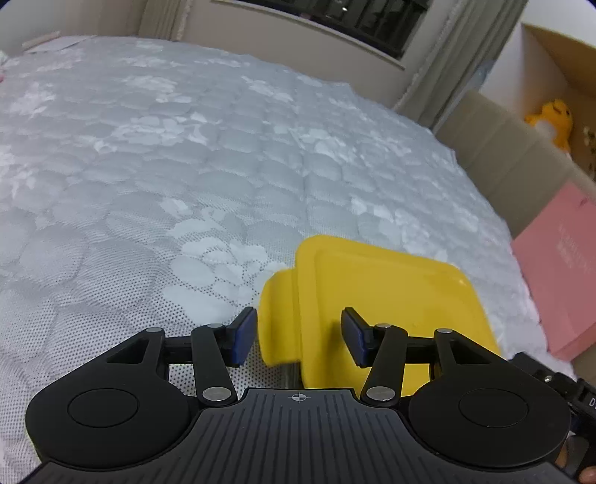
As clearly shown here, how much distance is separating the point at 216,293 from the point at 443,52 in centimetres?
212.5

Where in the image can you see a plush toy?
[552,121]

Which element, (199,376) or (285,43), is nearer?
(199,376)

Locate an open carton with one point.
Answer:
(562, 273)

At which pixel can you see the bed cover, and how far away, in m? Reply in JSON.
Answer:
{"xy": [186, 167], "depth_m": 0.335}

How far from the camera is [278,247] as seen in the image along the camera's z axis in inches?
12.57

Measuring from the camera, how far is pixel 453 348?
0.08m

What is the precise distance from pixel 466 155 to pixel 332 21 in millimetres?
1404

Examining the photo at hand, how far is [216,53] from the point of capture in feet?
2.65

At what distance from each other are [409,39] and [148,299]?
2.24 metres

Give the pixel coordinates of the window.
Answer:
[357,22]

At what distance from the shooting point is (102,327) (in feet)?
0.56

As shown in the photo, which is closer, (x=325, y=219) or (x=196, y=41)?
(x=325, y=219)

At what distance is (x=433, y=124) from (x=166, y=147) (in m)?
1.95

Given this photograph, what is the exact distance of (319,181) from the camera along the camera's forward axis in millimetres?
466

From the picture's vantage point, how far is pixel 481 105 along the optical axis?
983mm

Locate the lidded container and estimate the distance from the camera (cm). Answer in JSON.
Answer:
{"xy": [376, 298], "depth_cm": 19.1}

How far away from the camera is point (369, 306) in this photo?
0.605 feet

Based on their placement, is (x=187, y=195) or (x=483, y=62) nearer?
(x=187, y=195)

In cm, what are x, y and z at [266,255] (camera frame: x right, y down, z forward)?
(-3.5, 1.1, 30.1)

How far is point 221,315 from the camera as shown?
230 millimetres

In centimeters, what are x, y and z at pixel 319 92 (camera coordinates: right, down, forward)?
(8.1, -59.9, 97.0)
